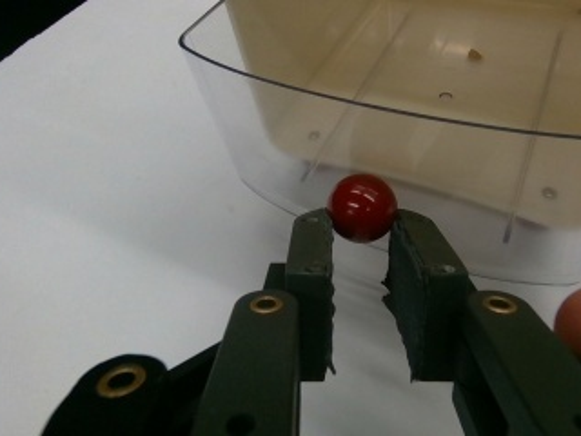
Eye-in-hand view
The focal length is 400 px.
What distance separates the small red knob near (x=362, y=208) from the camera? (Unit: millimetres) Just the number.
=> 99
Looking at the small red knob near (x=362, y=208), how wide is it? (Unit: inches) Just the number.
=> 0.7
